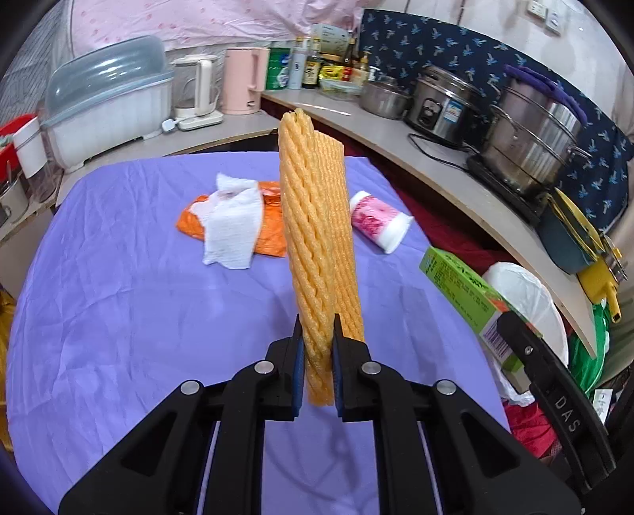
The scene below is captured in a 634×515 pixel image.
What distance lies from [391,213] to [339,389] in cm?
28.9

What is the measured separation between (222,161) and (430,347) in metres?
0.458

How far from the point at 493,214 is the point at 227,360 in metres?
0.586

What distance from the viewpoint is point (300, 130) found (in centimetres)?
9.4

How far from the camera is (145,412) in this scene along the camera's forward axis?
0.471 ft

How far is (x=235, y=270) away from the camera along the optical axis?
0.270m

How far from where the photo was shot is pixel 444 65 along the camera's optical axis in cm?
68.5

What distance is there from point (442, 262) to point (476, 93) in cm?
76.5

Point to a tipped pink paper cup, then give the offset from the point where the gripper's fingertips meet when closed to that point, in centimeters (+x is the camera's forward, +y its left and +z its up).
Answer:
[380,222], offset (18.6, -8.5, 8.1)

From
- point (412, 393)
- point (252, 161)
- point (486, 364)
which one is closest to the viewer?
point (412, 393)

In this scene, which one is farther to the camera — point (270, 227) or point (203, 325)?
point (270, 227)

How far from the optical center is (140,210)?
0.967 feet

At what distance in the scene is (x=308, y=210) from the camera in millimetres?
96

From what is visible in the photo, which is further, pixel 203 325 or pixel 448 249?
pixel 448 249

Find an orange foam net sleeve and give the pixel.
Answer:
[317,222]

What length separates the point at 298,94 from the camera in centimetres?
77.5

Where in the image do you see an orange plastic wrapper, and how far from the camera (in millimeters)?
(270,234), 290 millimeters

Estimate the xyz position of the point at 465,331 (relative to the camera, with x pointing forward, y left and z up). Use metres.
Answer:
(0.282, -0.204, -0.103)

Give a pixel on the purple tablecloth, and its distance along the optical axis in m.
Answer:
[119, 317], 0.192 m

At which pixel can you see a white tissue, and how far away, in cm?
(230, 226), 27.3 cm

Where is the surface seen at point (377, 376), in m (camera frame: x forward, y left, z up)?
(0.070, -0.019, -0.038)

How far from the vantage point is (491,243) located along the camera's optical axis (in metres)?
0.467
